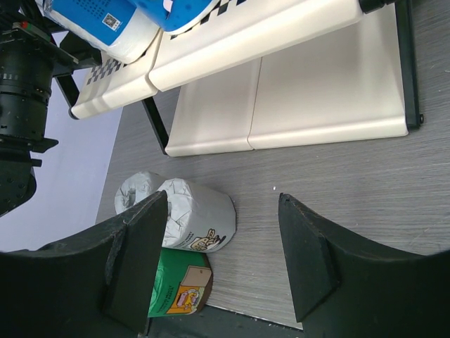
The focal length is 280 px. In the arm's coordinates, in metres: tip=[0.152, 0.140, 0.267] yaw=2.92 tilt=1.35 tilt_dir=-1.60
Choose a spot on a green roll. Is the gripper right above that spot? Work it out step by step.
Green roll: at (183, 281)
Where the gripper would land: (362, 249)
Offset right in the picture ≈ -0.236 m
Offset up in the picture ≈ -0.035 m
Picture right, in the arm's axes = (cos(yaw), sin(yaw)) = (cos(2.92), sin(2.92)) = (-0.976, 0.220)
Picture up, in the arm's axes = (-sin(yaw), cos(yaw)) = (-0.220, -0.976)
Move = offset right · picture right + offset up · picture up = -0.236 · (-0.976, 0.220) + (-0.035) · (-0.220, -0.976) = (0.238, -0.018) m
New position = tip + move = (0.152, 0.140) + (0.238, -0.018) = (0.390, 0.122) m
Distance to move = √(0.238² + (-0.018)²) = 0.239 m
Lined up (within 0.02 m)? 0.239 ≥ 0.02, so no
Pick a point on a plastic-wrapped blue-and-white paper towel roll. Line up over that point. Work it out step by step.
Plastic-wrapped blue-and-white paper towel roll: at (116, 27)
Where the gripper would land: (362, 249)
Offset right in the picture ≈ -0.163 m
Offset up in the picture ≈ 0.247 m
Picture right, in the arm's axes = (cos(yaw), sin(yaw)) = (cos(2.92), sin(2.92)) = (-0.976, 0.220)
Picture up, in the arm's axes = (-sin(yaw), cos(yaw)) = (-0.220, -0.976)
Move = offset right · picture right + offset up · picture up = -0.163 · (-0.976, 0.220) + 0.247 · (-0.220, -0.976) = (0.105, -0.277) m
New position = tip + move = (0.152, 0.140) + (0.105, -0.277) = (0.257, -0.137) m
Distance to move = √(0.105² + (-0.277)²) = 0.296 m
Lined up before moving (within 0.02 m)? 0.296 ≥ 0.02, so no
